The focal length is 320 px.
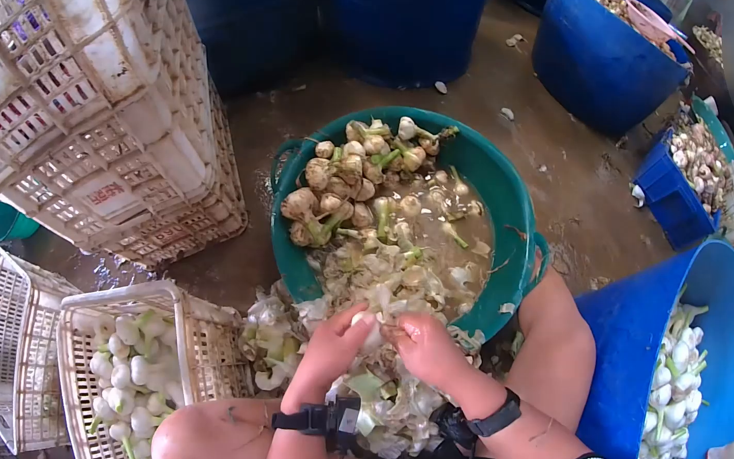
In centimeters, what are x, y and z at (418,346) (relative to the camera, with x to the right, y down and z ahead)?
(5.9, 13.2, 34.1)

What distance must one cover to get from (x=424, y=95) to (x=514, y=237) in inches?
23.85

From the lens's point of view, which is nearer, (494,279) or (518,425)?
(518,425)

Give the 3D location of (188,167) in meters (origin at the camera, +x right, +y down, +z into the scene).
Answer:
(-0.287, -0.104, 0.448)

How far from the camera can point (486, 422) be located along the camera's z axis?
0.938 ft

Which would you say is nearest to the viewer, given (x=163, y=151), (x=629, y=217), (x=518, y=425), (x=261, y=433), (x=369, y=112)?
(x=518, y=425)

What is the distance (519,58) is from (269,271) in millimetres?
1365

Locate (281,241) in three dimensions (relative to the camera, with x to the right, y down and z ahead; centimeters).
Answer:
(-16.4, 2.3, 59.5)

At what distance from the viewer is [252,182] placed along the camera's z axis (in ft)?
2.768

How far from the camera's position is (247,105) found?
3.186 ft

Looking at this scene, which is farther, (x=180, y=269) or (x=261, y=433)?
(x=180, y=269)

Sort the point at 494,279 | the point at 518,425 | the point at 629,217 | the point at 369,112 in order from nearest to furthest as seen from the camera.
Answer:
the point at 518,425
the point at 494,279
the point at 369,112
the point at 629,217

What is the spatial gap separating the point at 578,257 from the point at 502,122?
52.5 centimetres

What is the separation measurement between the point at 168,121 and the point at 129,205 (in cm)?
19.4

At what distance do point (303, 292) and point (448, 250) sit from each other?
0.345 metres

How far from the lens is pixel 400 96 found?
1004 mm

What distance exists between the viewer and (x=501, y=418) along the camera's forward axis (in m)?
0.279

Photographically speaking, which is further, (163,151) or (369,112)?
(369,112)

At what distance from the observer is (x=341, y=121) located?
706mm

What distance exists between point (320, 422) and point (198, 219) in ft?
1.733

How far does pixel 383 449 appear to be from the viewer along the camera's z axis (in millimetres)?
434

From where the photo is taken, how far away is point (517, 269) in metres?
0.623

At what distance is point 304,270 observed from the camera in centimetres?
63.3
